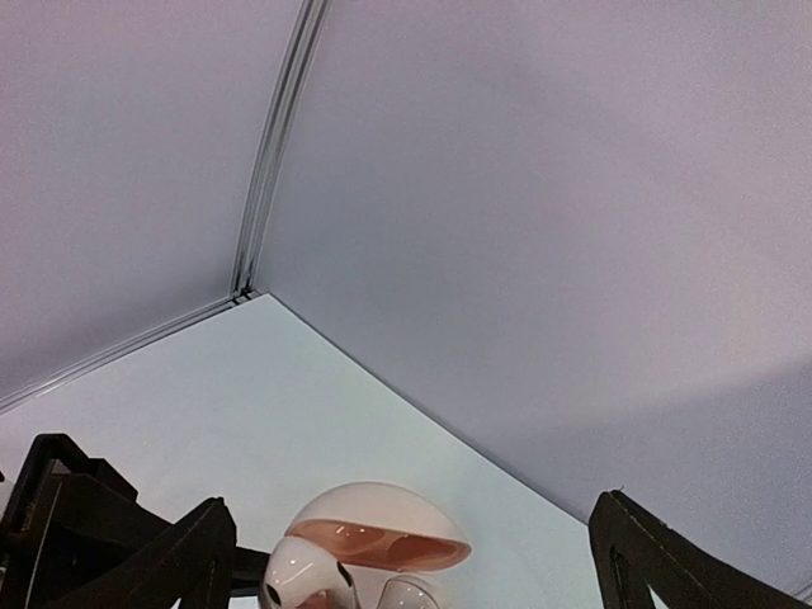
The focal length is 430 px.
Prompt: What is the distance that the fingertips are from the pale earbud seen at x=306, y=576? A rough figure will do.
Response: 29 mm

